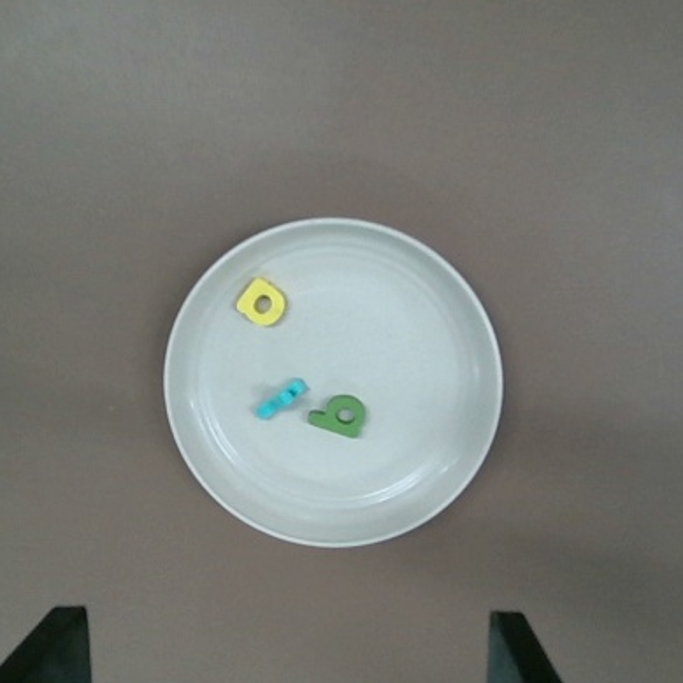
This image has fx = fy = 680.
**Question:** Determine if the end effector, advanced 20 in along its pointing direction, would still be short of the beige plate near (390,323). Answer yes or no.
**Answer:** No

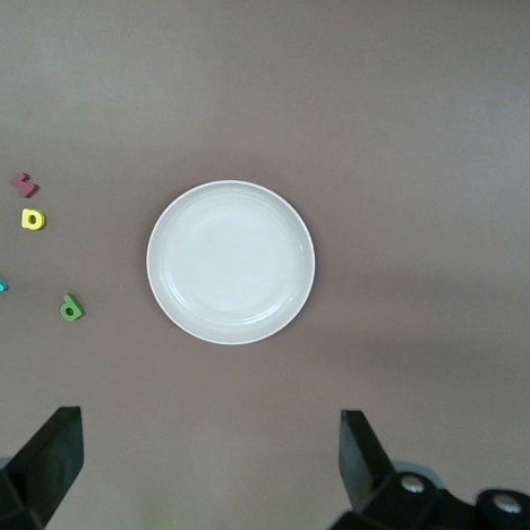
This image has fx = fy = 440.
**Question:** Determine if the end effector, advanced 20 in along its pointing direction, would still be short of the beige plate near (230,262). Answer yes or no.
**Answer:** No

